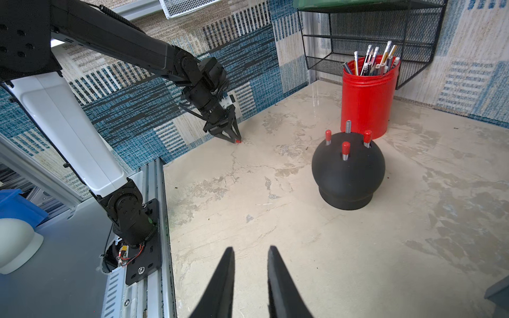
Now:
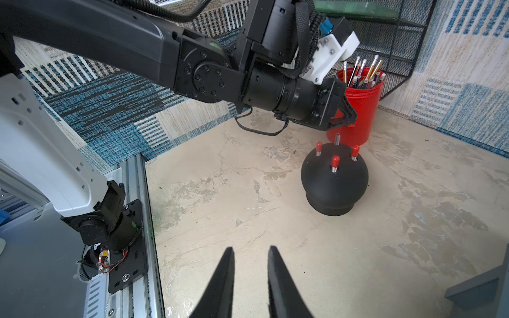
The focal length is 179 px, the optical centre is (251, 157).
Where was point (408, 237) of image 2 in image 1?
[437, 231]
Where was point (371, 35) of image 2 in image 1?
[384, 25]
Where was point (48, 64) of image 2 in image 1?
[81, 78]
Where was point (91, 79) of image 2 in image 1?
[116, 90]
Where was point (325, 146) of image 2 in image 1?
[335, 135]
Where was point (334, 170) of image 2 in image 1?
[345, 158]
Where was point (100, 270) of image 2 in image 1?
[119, 263]
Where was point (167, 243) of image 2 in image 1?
[180, 239]
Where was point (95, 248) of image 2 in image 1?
[117, 243]
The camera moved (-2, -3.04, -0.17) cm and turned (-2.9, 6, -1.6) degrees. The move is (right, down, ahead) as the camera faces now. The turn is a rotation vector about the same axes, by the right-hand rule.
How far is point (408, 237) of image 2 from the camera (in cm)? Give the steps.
Same point in image 1: (437, 231)
Lens distortion: small, but non-square pixels can throw off triangulation
Estimated depth: about 31.4 cm
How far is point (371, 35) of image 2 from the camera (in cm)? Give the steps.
Same point in image 1: (384, 25)
Lens distortion: small, but non-square pixels can throw off triangulation
Estimated depth: about 51.4 cm
